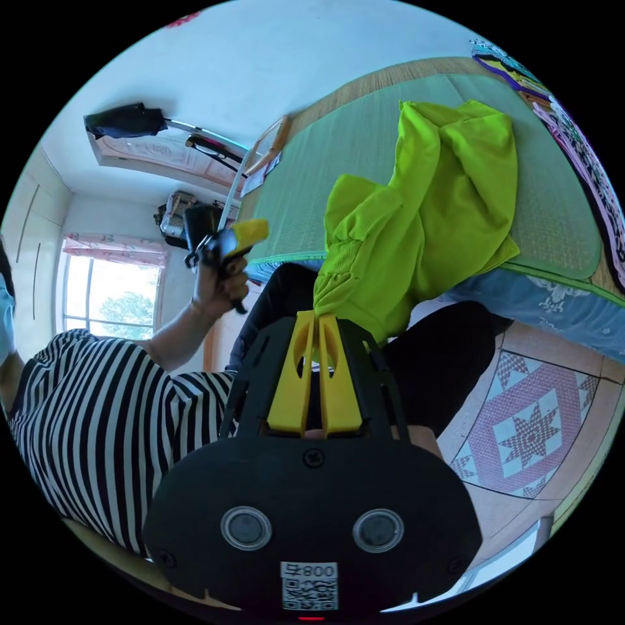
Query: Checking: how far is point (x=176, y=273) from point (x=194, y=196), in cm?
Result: 170.3 centimetres
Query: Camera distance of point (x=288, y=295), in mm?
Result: 610 millimetres
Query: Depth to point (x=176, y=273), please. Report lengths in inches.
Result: 125.1 inches
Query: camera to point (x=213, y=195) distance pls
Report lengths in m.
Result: 2.311 metres
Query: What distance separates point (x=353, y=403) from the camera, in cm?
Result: 6.6 centimetres
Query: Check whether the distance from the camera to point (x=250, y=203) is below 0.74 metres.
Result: No
